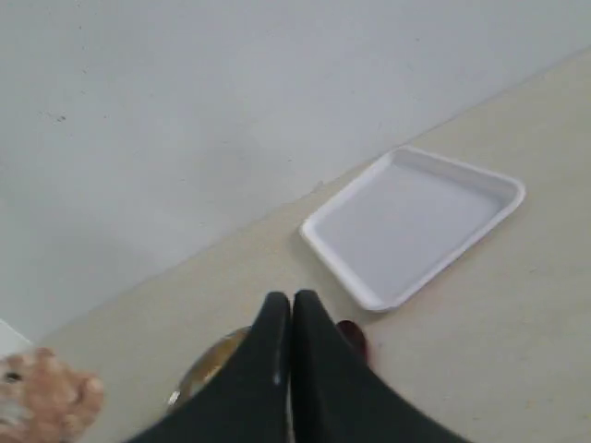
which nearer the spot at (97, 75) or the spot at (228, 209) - the spot at (97, 75)
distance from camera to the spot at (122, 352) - 29 inches
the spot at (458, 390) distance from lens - 13 inches
